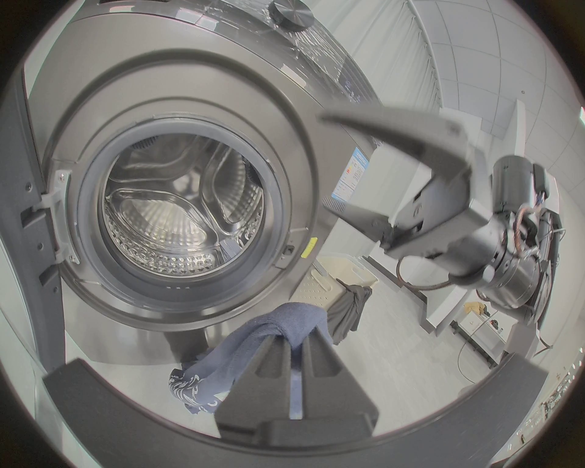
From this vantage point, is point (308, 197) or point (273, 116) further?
point (308, 197)

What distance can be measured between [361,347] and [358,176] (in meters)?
0.894

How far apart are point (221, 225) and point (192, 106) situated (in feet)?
1.443

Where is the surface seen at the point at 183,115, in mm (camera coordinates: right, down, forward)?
(-114, -123, 121)

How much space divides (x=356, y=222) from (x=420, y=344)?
61.97 inches

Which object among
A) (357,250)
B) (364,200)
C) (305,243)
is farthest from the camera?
(357,250)

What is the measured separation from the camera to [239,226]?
1.867ft

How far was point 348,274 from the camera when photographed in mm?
904

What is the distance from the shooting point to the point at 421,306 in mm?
1678

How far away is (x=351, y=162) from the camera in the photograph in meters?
0.279

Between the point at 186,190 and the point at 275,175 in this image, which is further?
the point at 186,190

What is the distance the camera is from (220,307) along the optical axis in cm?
29.8

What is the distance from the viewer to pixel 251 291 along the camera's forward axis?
32.9 cm

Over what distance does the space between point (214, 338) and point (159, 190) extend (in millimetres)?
433

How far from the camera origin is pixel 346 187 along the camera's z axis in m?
0.311

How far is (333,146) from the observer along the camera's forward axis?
0.237m

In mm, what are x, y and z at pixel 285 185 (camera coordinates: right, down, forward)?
(-12, -76, 245)
